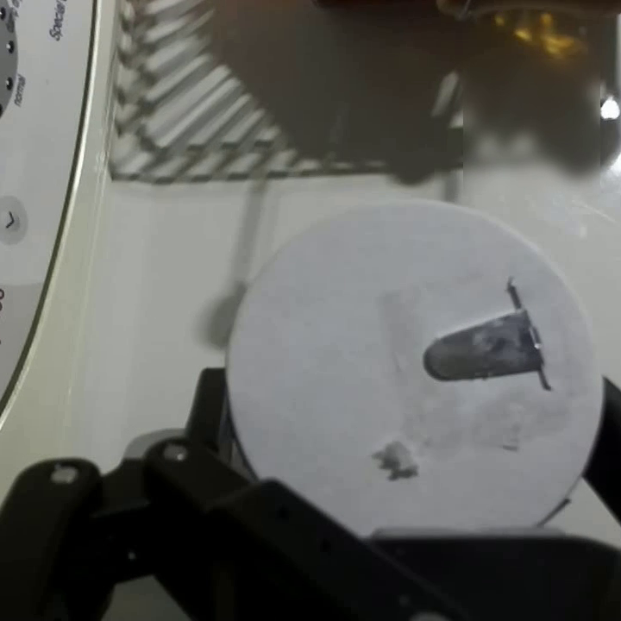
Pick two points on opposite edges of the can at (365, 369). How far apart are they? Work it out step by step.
Physical size: about 8.4 cm
Opposite edges: (226, 376), (594, 358)
Size in the image = sqrt((594 - 226)^2 + (376 - 358)^2) = 368 px
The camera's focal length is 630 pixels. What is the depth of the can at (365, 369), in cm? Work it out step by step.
Depth = focal length * physical size / size in the image = 630 * 8.4 / 368 = 14.4 cm
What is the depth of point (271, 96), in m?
0.356
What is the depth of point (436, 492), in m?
0.139
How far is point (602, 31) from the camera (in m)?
0.352
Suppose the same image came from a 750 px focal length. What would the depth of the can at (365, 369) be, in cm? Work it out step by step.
Depth = focal length * physical size / size in the image = 750 * 8.4 / 368 = 17.1 cm
